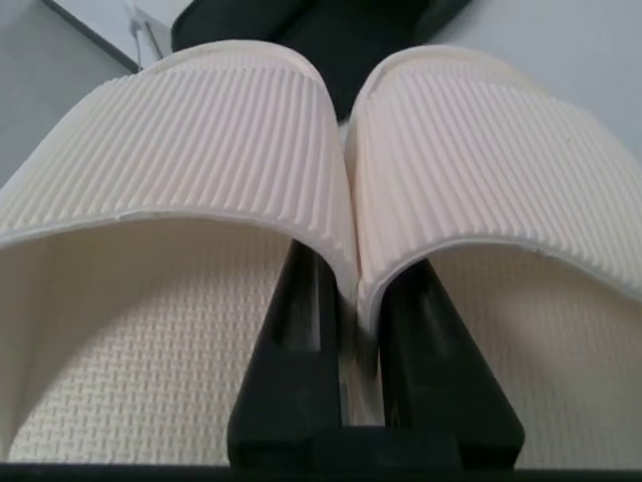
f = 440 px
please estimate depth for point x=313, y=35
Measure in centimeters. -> It's roughly 34.6 centimeters from the lens.
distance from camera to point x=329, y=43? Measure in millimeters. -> 344 millimeters or so.
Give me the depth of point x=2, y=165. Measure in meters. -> That's 1.329 meters.
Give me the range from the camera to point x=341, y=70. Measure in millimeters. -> Its depth is about 335 millimeters.
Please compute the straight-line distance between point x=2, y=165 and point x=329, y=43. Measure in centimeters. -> That's roughly 139.6 centimeters.
